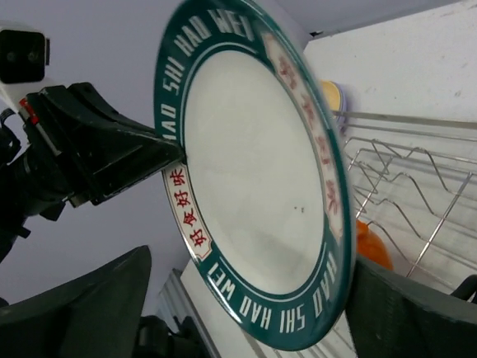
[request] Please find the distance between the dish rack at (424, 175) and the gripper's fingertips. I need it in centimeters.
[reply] 35.3 cm
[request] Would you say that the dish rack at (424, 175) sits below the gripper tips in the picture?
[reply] no
